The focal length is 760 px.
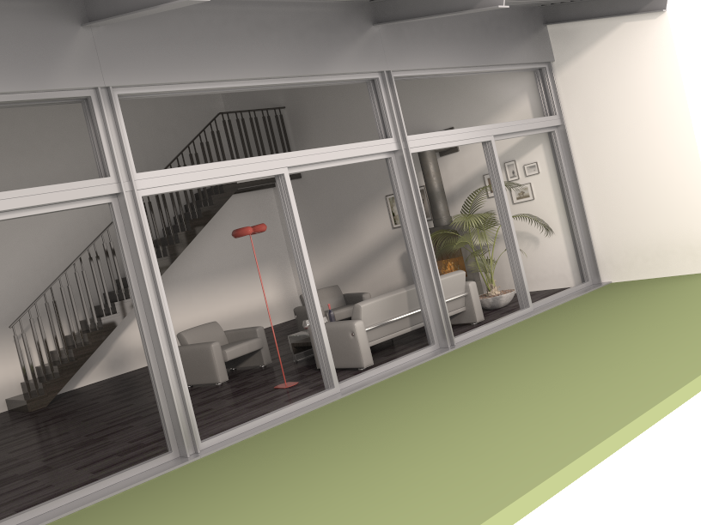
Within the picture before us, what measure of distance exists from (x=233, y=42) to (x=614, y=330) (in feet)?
14.6

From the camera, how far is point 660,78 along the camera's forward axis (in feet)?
30.5

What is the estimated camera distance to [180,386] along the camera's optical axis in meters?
6.16

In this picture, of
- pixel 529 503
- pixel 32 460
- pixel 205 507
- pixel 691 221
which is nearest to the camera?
pixel 529 503

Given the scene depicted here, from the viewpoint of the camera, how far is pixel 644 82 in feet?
31.0

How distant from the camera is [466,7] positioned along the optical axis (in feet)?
23.8

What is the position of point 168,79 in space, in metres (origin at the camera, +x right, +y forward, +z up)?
(-1.54, 6.39, 1.55)

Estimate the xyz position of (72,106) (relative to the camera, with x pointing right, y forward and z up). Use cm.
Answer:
(-514, 1387, 288)

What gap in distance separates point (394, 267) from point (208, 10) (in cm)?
725

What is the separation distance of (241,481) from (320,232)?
959 cm

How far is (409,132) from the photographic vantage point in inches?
489

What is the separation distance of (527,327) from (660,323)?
5.42ft

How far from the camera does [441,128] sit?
469 inches

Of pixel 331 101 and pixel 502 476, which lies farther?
pixel 331 101

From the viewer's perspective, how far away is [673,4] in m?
9.23

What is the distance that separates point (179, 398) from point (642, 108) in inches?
266

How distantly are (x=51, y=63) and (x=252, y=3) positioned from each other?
212 cm

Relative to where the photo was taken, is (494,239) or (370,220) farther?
(370,220)

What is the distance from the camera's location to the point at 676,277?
954 cm

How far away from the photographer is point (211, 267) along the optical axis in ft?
46.7

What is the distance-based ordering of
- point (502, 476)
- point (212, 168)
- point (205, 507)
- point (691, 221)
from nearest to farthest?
point (502, 476)
point (205, 507)
point (212, 168)
point (691, 221)

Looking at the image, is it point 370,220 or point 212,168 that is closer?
point 212,168

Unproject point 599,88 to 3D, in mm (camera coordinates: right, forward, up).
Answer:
(3206, 9903, 2246)
